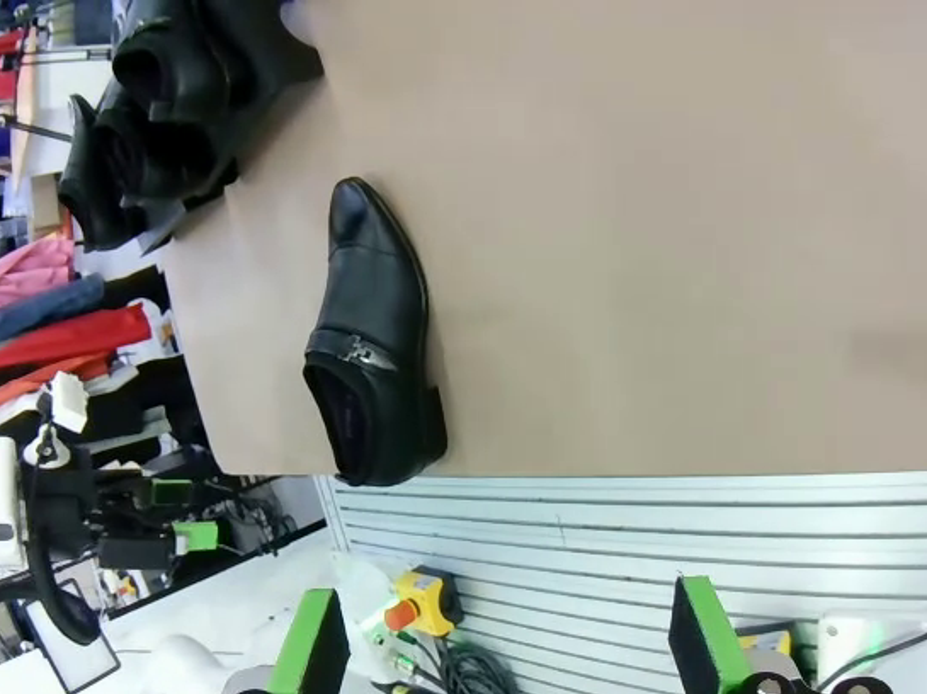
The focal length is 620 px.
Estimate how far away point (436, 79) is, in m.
0.45
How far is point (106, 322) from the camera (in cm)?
178.7
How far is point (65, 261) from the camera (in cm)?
172.2
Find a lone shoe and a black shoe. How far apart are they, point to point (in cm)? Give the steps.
Lone shoe: at (371, 366), depth ≈ 49.4 cm
Black shoe: at (167, 94), depth ≈ 46.7 cm
Offset across the image ≈ 33.6 cm
Depth offset = 49.4 - 46.7 = 2.7 cm
Straight-line distance = √(offset across the image² + depth offset²) = √(33.6² + 2.7²) = 33.7 cm
